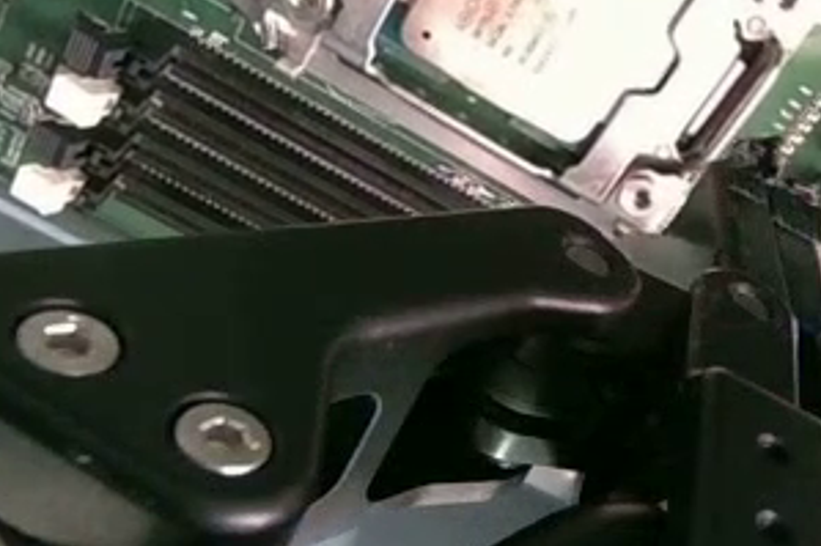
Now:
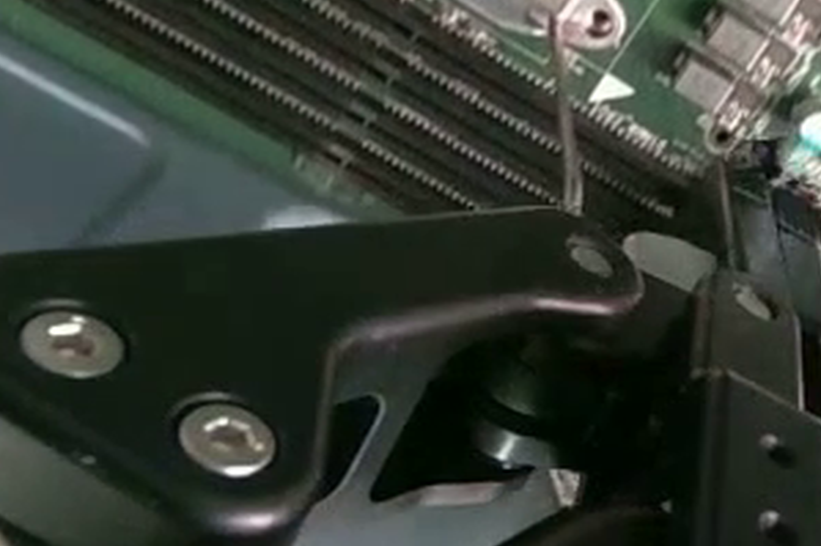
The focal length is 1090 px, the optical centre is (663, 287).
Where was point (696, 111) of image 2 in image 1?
hidden
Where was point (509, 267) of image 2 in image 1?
on the gripper
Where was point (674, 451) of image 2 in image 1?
on the gripper
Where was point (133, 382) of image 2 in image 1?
on the gripper
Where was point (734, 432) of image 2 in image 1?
on the gripper
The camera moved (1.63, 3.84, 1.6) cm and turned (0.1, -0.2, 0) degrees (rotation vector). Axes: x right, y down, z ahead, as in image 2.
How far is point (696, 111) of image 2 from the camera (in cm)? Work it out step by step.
Same point in image 1: hidden, so can't triangulate
Depth by eye ~ 21.0 cm
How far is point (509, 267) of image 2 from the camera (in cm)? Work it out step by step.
Same point in image 1: it moves with the camera, so can't triangulate
Depth by eye ~ 10.5 cm
